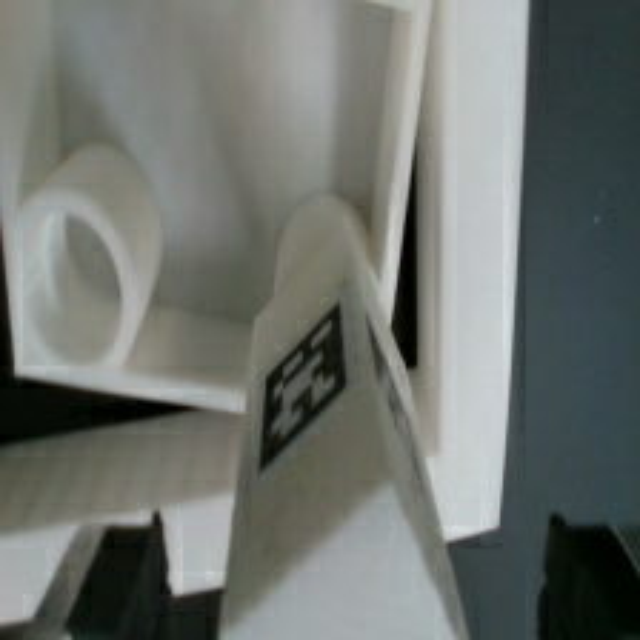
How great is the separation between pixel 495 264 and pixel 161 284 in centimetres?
10.3

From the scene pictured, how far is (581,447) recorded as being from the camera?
0.575 ft

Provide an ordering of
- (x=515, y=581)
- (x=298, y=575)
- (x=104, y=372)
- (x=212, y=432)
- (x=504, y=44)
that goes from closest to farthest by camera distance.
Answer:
(x=298, y=575) < (x=504, y=44) < (x=104, y=372) < (x=212, y=432) < (x=515, y=581)

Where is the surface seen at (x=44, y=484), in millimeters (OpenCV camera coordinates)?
(-90, 31, 146)

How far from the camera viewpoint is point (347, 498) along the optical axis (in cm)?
6.8

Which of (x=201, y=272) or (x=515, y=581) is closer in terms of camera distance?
(x=201, y=272)

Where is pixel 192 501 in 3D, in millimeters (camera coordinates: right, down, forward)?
(-40, 32, 139)

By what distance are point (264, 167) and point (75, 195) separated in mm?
52

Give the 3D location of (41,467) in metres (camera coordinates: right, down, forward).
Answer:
(-0.094, 0.028, 0.150)

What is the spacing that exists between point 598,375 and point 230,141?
0.460 feet

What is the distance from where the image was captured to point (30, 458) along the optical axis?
15.3cm

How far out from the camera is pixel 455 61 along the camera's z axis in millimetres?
109

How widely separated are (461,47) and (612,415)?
11.6 centimetres

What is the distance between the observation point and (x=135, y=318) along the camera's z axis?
12.7 centimetres

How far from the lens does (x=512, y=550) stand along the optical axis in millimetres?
187

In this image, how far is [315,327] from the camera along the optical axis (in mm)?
102

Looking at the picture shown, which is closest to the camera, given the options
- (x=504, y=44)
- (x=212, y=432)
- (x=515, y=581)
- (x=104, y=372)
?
(x=504, y=44)

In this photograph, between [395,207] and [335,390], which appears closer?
[335,390]

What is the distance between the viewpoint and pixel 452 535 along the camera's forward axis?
0.15 meters

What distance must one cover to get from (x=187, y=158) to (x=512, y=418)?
0.13m

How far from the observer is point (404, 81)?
12.8cm

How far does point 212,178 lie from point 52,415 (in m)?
0.08

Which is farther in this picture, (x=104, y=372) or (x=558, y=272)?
(x=558, y=272)
